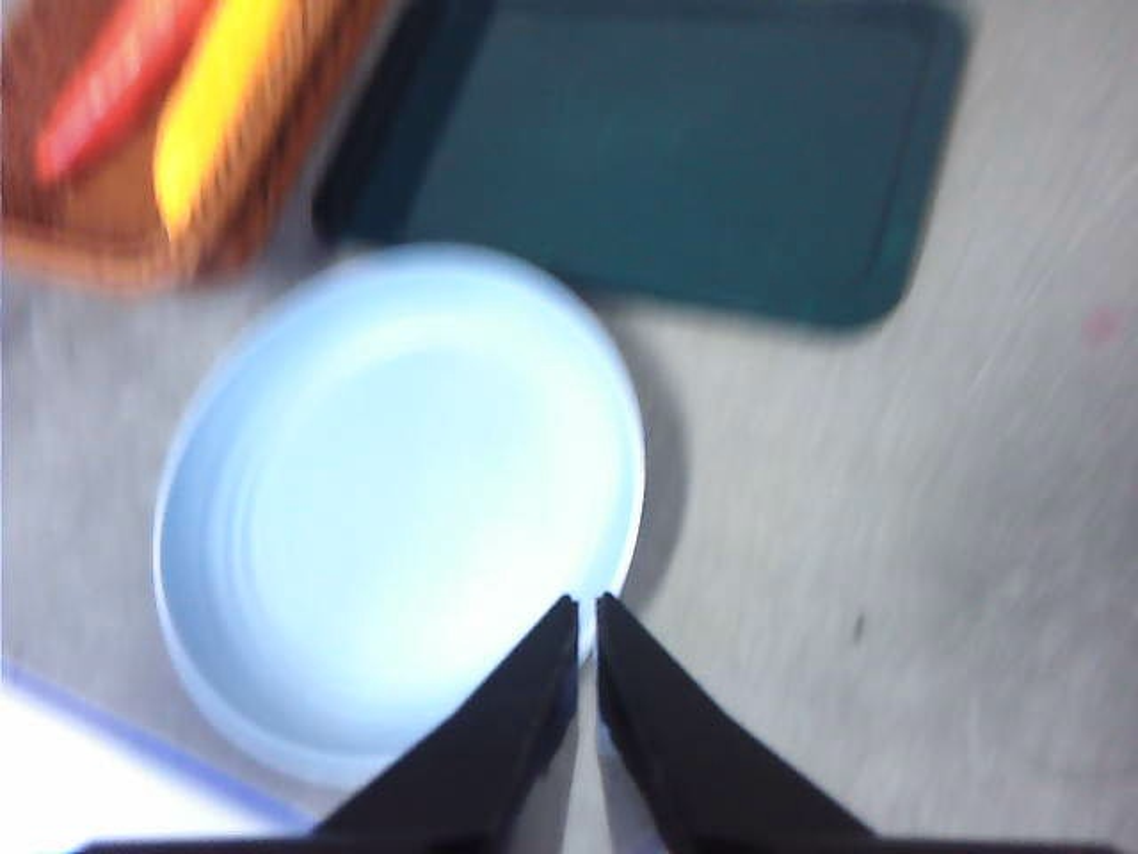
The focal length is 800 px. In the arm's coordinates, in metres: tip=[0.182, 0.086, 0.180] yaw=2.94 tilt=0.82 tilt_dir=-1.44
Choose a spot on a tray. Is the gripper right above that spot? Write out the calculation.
Tray: pixel (676, 161)
Going straight down, the gripper lands at: (740, 694)
Error right in the image ≈ -0.010 m
Error up in the image ≈ 0.208 m
Image right, in the arm's axes = (cos(yaw), sin(yaw)) = (cos(2.94), sin(2.94)) = (-0.980, 0.200)
Image up, in the arm's axes = (-sin(yaw), cos(yaw)) = (-0.200, -0.980)
Move = error right × image right + error up × image up = -0.010 × (-0.980, 0.200) + 0.208 × (-0.200, -0.980) = (-0.032, -0.206) m
New position = tip + move = (0.182, 0.086) + (-0.032, -0.206) = (0.150, -0.120) m
Distance to move = √((-0.032)² + (-0.206)²) = 0.208 m
Lined up (within 0.02 m)? 0.208 ≥ 0.02, so no
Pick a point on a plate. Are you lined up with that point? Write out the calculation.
Plate: pixel (400, 507)
Going straight down, the gripper lands at: (740, 694)
Error right in the image ≈ -0.127 m
Error up in the image ≈ 0.070 m
Image right, in the arm's axes = (cos(yaw), sin(yaw)) = (cos(2.94), sin(2.94)) = (-0.980, 0.200)
Image up, in the arm's axes = (-sin(yaw), cos(yaw)) = (-0.200, -0.980)
Move = error right × image right + error up × image up = -0.127 × (-0.980, 0.200) + 0.070 × (-0.200, -0.980) = (0.110, -0.094) m
New position = tip + move = (0.182, 0.086) + (0.110, -0.094) = (0.292, -0.008) m
Distance to move = √(0.110² + (-0.094)²) = 0.145 m
Lined up (within 0.02 m)? 0.145 ≥ 0.02, so no
